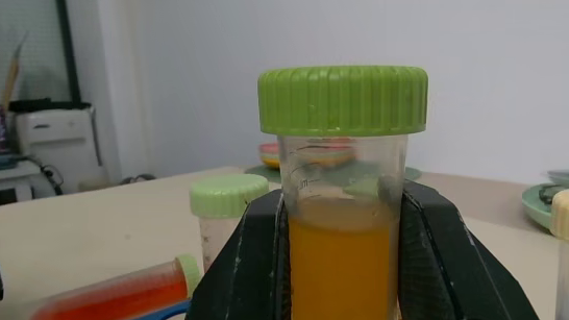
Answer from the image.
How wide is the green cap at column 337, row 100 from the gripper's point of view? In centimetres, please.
1.2 cm
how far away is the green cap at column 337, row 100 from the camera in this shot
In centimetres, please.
7.0 cm
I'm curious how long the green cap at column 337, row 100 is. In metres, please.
0.031 m
